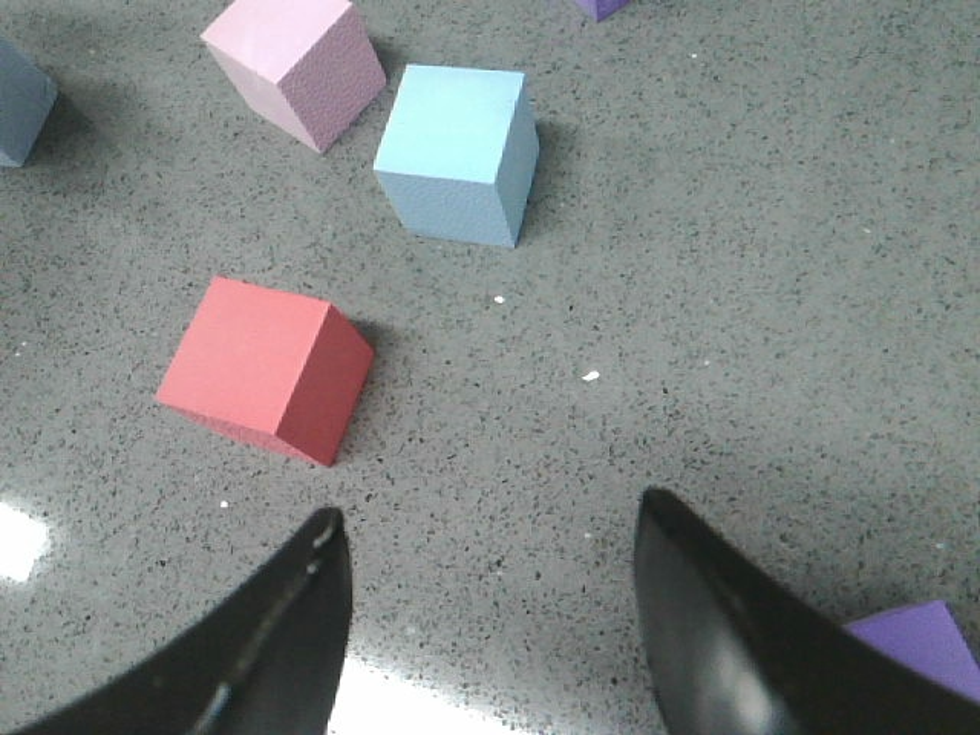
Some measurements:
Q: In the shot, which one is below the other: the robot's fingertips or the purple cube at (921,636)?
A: the purple cube at (921,636)
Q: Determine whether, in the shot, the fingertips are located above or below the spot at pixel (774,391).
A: below
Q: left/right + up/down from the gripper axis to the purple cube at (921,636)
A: 133 mm to the right / 97 mm down
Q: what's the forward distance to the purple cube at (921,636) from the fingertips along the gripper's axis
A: 95 mm
